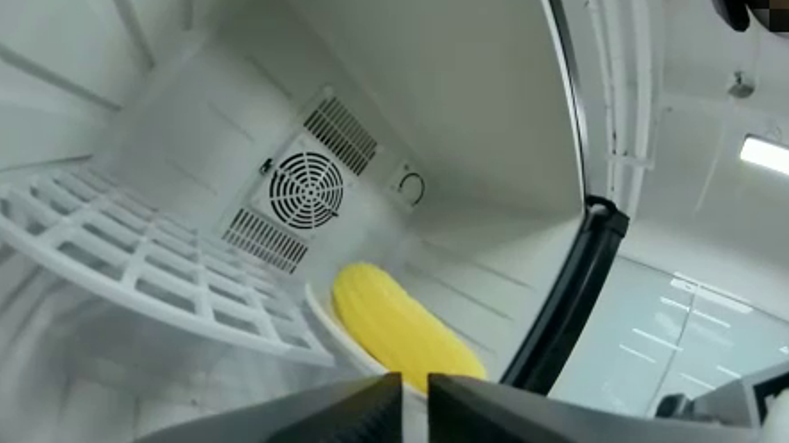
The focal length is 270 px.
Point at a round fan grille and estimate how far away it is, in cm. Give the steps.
Position in the image: (306, 186)
Opposite edges: (306, 152), (306, 229)
Apparent size = 229 - 152 = 77 px
Physical size ≈ 8.1 cm
Distance from the camera = focal length × physical size / apparent size = 270 × 8.1 / 77 = 28.4 cm
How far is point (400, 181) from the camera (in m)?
0.354
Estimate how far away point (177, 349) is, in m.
0.213
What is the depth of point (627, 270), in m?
2.467
